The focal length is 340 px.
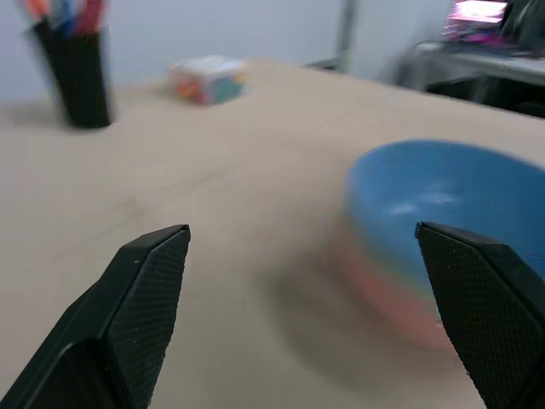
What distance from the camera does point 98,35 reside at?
0.413 metres

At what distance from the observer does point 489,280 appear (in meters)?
0.069

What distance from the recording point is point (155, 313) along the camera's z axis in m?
0.074

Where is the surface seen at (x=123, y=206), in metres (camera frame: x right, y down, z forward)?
(-0.140, 0.000, 0.314)

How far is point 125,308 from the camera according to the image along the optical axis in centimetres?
6.2

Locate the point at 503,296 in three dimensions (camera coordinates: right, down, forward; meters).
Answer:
(0.045, 0.018, 0.065)

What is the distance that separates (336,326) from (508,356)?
150mm

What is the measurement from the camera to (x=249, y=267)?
0.820ft

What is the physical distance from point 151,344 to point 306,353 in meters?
0.140

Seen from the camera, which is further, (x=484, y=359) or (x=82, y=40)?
(x=82, y=40)

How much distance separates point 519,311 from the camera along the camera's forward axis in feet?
0.200

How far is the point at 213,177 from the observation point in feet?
1.192

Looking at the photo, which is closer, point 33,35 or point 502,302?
point 502,302

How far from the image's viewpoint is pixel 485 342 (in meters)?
0.070

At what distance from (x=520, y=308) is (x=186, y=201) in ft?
0.961

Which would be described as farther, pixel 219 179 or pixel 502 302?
pixel 219 179

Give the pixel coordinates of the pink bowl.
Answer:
[401, 306]

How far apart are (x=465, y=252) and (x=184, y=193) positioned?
290mm
